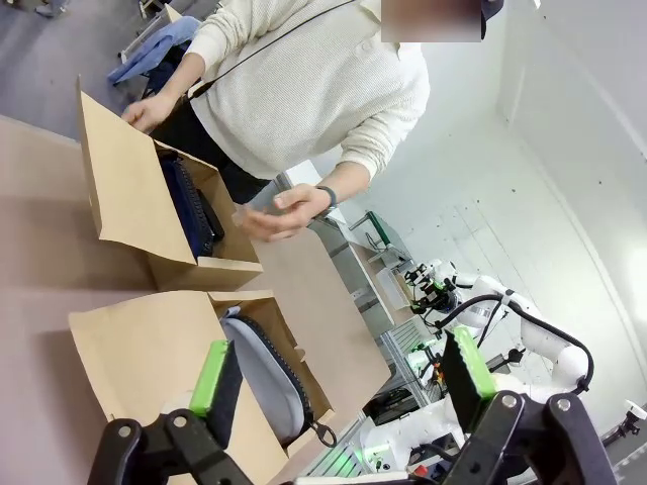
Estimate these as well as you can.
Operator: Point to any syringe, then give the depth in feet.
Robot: No syringe in view, so I can't say.
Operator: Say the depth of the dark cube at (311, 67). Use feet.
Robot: I can't tell, because I don't see any dark cube.
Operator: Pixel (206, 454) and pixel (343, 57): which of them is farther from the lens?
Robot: Pixel (343, 57).
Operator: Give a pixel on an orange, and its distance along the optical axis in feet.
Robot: This photo doesn't show any orange.
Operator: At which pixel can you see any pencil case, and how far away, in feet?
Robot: (265, 377), 1.7 feet
